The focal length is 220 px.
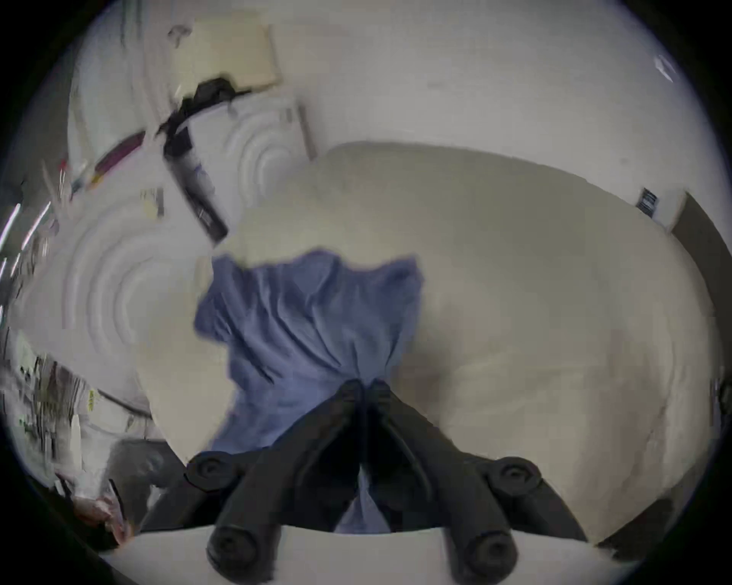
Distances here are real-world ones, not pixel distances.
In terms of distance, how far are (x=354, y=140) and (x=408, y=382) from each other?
107.6cm

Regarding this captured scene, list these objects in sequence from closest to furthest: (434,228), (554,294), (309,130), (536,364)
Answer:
(536,364) → (554,294) → (434,228) → (309,130)

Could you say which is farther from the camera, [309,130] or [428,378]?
[309,130]

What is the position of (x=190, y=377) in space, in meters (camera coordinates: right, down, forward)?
(-0.275, 0.132, 0.249)

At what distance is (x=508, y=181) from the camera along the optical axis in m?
0.484

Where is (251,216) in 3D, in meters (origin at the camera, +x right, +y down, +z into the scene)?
(-0.326, -0.216, 0.532)

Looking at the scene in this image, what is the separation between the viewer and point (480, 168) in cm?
54.8

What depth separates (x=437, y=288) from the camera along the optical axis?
291 millimetres

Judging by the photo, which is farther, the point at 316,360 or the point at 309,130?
the point at 309,130

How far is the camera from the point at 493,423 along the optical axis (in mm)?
179

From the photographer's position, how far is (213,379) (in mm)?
244

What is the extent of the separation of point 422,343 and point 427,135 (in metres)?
0.941

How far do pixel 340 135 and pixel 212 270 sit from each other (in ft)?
2.941

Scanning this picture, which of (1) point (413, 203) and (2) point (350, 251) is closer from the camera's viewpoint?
(2) point (350, 251)

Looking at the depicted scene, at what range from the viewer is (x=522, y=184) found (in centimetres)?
47.0

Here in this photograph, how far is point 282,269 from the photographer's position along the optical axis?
350 millimetres

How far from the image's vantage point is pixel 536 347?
0.700 feet

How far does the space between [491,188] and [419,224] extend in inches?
10.69

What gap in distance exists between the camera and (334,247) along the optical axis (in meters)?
0.374

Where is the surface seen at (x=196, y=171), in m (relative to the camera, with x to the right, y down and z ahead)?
(-0.497, -0.358, 0.436)

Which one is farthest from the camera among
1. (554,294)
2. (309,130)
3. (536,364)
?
(309,130)

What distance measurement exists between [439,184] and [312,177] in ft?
1.306

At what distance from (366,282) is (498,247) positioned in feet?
0.770
